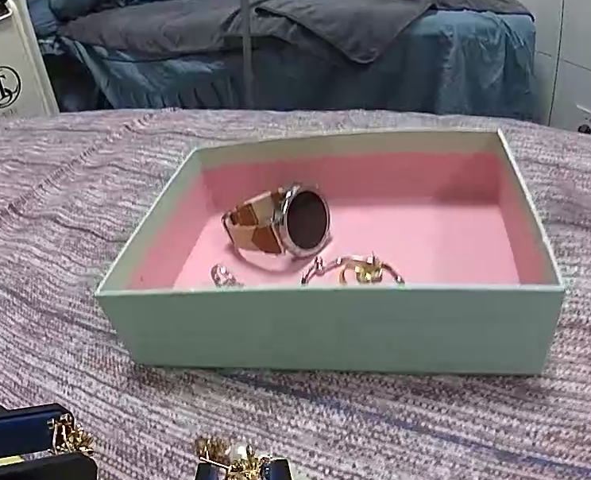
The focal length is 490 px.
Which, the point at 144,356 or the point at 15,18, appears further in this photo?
the point at 15,18

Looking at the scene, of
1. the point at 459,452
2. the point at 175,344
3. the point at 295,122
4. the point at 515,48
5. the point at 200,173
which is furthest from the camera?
the point at 515,48

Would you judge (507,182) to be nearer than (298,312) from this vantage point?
No

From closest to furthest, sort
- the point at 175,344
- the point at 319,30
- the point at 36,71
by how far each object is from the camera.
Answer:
1. the point at 175,344
2. the point at 319,30
3. the point at 36,71

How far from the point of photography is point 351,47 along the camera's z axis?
2.630 feet

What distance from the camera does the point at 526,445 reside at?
16.2cm

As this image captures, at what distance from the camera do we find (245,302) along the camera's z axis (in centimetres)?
19.1

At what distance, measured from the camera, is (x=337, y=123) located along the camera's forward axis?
442 mm

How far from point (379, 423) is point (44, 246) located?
27.7 centimetres

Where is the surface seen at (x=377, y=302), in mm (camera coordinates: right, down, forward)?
(31, 23, 180)

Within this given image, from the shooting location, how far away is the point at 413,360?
0.195 m

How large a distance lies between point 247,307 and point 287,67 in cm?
77.2

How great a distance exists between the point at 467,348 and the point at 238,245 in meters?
0.150

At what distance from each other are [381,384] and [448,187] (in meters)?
0.153

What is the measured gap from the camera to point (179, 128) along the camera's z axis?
48.8cm

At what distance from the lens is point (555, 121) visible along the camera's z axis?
47.80 inches

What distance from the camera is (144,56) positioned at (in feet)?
4.262

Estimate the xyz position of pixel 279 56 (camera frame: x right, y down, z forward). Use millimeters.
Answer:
(-23, -348, 873)

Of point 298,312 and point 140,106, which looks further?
point 140,106

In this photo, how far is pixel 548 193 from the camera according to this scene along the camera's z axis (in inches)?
11.57

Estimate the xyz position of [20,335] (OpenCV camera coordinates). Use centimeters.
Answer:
(-17.0, 5.3, 26.4)

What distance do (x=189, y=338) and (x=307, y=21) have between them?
0.751 metres

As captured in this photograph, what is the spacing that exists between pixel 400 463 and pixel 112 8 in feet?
6.440
